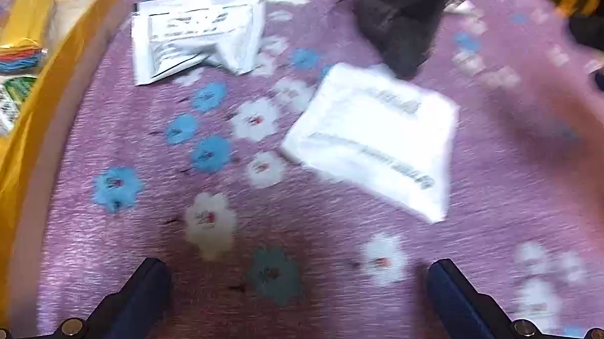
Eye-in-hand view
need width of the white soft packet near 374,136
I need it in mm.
77 mm or so.

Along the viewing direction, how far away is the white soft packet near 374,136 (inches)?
Maybe 5.7 in.

